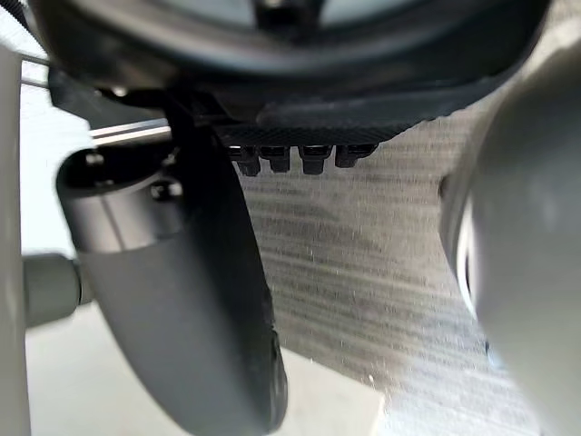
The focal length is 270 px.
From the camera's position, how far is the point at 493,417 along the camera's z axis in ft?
1.754

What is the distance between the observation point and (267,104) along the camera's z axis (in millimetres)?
54

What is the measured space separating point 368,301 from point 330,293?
0.307ft

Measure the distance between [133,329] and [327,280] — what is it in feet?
2.175

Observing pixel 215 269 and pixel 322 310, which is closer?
pixel 215 269

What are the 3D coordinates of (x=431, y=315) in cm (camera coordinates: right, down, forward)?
(28.9, 20.0, 57.5)

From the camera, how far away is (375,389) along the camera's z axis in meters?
0.622

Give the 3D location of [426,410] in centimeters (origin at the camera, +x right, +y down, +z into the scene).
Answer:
(28.8, 41.2, 59.1)

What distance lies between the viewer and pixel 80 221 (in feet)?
0.142

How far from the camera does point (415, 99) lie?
0.052 meters

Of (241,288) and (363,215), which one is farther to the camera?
(363,215)

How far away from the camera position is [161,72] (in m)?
0.045

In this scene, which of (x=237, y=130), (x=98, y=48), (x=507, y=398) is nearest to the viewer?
(x=98, y=48)

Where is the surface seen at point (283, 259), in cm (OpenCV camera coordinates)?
(-2.9, 10.6, 75.5)

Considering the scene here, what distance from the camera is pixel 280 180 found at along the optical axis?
0.744 m

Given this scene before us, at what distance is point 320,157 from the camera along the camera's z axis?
117 mm

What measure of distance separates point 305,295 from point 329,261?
0.120 m

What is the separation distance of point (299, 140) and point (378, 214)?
56.2cm

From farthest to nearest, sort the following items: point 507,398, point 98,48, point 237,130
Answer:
point 507,398 → point 237,130 → point 98,48

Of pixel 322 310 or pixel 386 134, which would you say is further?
pixel 322 310

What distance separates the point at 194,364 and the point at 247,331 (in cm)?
1.2

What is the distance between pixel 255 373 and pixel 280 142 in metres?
0.061

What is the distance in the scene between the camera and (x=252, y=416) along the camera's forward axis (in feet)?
0.220
